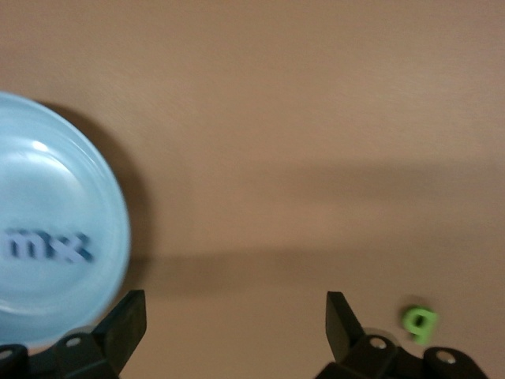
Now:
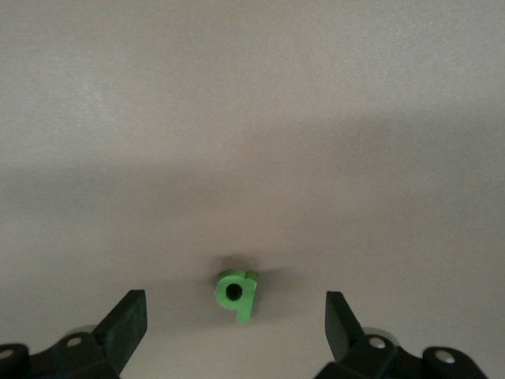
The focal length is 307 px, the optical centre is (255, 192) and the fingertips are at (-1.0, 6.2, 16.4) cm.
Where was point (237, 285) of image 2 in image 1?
[421, 316]
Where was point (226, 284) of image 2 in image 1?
[414, 315]
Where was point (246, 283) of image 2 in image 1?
[429, 315]
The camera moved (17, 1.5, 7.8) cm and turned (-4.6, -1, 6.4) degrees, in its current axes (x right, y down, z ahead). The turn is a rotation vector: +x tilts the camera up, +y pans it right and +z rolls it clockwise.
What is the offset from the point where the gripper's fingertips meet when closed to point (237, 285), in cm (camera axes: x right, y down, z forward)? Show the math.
Same point in image 1: (421, 316)
Lens distortion: small
Without the rotation = (421, 316) rotated by (4.6, 1, -6.4) degrees = (435, 270)
Parallax in x = 435 − 237 = 198 px
Pixels from centre = 435 − 255 = 180 px
Depth = (focal length × move right − pixels from centre × move ahead) / parallax = (307 × 17 − 180 × 7.8) / 198 = (5219 − 1404) / 198 = 3815 / 198 = 19.3 cm
Right of the camera = (x − centre x) × depth / focal length = (237 − 255) × 19.3 / 307 = -1.1 cm
Down from the camera = (y − centre y) × depth / focal length = (285 − 192) × 19.3 / 307 = 5.8 cm
Offset = (right, down, depth) − fingertips = (-1.1, 5.8, 19.3) − (-1.0, 6.2, 16.4) = (-0.1, -0.4, 2.9) cm
Between the fingers? no
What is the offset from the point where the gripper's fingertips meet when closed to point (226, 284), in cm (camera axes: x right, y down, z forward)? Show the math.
Same point in image 1: (414, 315)
Lens distortion: small
Without the rotation = (414, 315) rotated by (4.6, 1, -6.4) degrees = (428, 270)
Parallax in x = 428 − 226 = 202 px
Pixels from centre = 428 − 255 = 173 px
Depth = (focal length × move right − pixels from centre × move ahead) / parallax = (307 × 17 − 173 × 7.8) / 202 = (5219 − 1349.4) / 202 = 3869.6 / 202 = 19.2 cm
Right of the camera = (x − centre x) × depth / focal length = (226 − 255) × 19.2 / 307 = -1.8 cm
Down from the camera = (y − centre y) × depth / focal length = (284 − 192) × 19.2 / 307 = 5.8 cm
Offset = (right, down, depth) − fingertips = (-1.8, 5.8, 19.2) − (-1.0, 6.2, 16.4) = (-0.8, -0.4, 2.8) cm
Between the fingers? no
